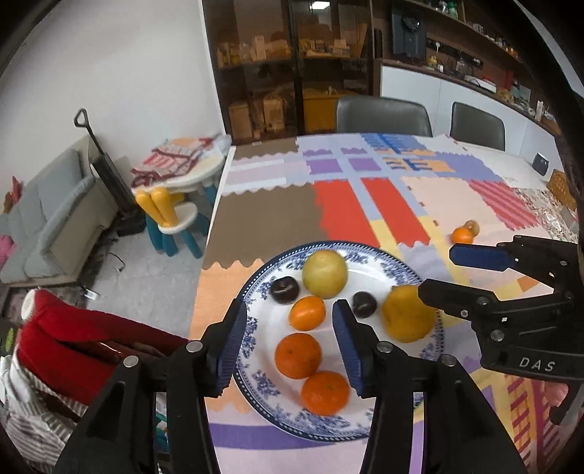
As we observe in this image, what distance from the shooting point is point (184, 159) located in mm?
1115

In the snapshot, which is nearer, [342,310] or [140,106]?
[342,310]

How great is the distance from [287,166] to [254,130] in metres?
0.944

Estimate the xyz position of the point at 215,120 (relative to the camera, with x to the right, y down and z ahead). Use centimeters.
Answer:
(-50.7, -88.0, 130.9)

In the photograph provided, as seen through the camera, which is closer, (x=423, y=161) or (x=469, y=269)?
(x=469, y=269)

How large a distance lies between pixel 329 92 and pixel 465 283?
124.1cm

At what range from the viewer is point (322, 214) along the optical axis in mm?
338

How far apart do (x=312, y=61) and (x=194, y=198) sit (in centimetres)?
108.3

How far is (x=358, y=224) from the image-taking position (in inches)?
12.47

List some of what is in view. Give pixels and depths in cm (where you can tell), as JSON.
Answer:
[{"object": "blue-and-white plate", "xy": [255, 291], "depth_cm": 23.9}, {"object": "red garment", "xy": [65, 350]}, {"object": "yellow-green fruit", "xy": [324, 274], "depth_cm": 21.2}, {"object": "large yellow-orange fruit", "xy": [407, 314], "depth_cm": 16.9}]

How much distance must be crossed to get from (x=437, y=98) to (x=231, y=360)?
1.485 m

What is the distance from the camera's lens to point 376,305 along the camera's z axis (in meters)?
0.208

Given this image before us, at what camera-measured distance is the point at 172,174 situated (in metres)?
1.035

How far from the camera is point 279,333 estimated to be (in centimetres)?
21.4

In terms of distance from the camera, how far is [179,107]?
1.182 metres

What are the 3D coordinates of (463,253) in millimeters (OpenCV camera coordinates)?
(138, 4, 139)

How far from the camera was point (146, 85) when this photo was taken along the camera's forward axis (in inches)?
38.98

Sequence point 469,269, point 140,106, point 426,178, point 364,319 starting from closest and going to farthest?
point 364,319 < point 469,269 < point 426,178 < point 140,106
